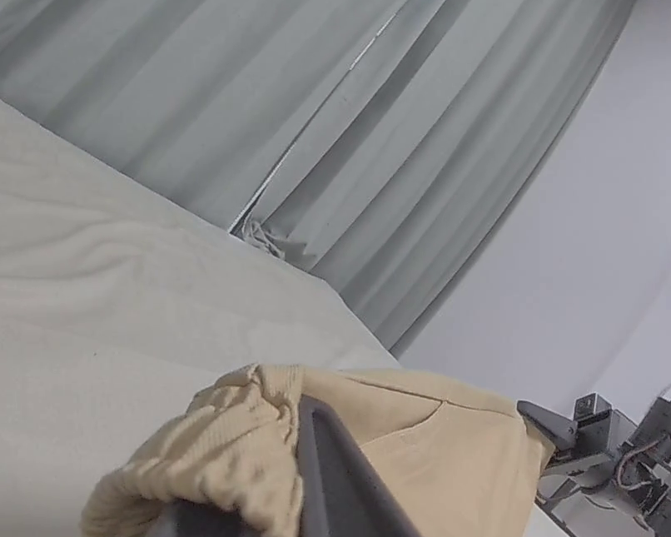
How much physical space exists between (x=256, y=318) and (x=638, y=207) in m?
2.130

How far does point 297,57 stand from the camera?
1.112 meters

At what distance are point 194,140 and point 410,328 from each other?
1.617m

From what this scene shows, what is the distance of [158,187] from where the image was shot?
1.123m

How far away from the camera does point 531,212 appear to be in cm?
221.0

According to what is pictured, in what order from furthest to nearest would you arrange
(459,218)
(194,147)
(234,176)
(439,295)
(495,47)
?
(439,295) > (459,218) > (495,47) > (234,176) > (194,147)

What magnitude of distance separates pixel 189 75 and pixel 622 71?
241.3 centimetres

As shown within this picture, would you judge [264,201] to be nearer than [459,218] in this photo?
Yes

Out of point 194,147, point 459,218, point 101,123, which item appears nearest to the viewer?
point 101,123

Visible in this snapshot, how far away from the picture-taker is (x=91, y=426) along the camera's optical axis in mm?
334

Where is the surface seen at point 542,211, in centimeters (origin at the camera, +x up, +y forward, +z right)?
(26.9, 219.3, 109.7)

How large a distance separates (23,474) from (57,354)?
0.145 meters

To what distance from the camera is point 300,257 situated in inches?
62.58

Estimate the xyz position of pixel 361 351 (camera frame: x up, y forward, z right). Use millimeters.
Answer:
(-235, 1237, 75)

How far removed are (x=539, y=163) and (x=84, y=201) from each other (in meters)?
2.226

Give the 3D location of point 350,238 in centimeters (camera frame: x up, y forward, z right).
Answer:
(11.9, 174.8, 5.9)

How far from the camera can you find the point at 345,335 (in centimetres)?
125.2

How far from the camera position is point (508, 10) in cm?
142.9

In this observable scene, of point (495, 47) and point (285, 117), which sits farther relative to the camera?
point (495, 47)

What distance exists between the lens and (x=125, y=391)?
1.328ft

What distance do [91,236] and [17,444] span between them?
418mm

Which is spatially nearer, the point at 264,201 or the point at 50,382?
the point at 50,382

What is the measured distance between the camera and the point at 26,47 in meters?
0.719
